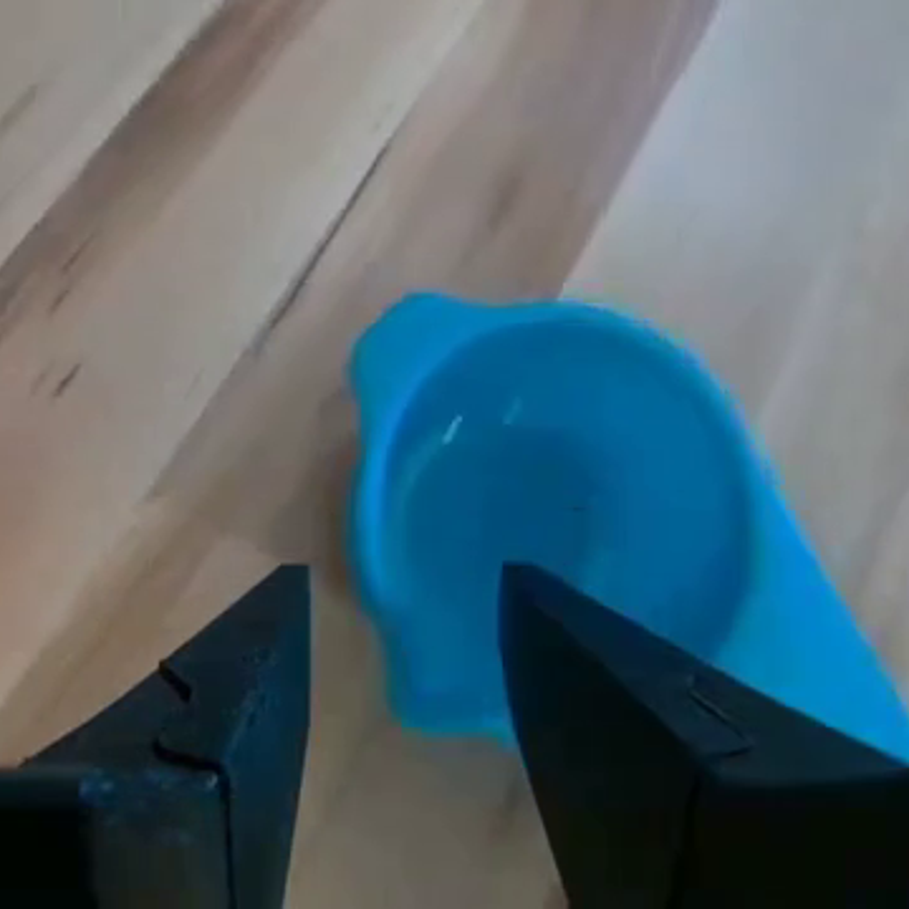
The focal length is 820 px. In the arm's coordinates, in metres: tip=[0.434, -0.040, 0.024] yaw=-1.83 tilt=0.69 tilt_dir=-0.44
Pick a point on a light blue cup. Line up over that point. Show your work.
Light blue cup: at (559, 455)
Spot straight below the gripper: (411, 598)
Error right in the image: about 0.029 m
Error up in the image: about 0.026 m
Image right, in the arm's axes = (cos(yaw), sin(yaw)) = (cos(-1.83), sin(-1.83)) = (-0.256, -0.967)
Image up, in the arm's axes = (-sin(yaw), cos(yaw)) = (0.967, -0.256)
Move = error right * image right + error up * image up = 0.029 * (-0.256, -0.967) + 0.026 * (0.967, -0.256) = (0.018, -0.035) m
New position = tip + move = (0.434, -0.040) + (0.018, -0.035) = (0.452, -0.075) m
Length of the move = sqrt(0.018^2 + (-0.035)^2) = 0.039 m
Lined up to begin with (within 0.02 m)? 0.039 >= 0.02, so no
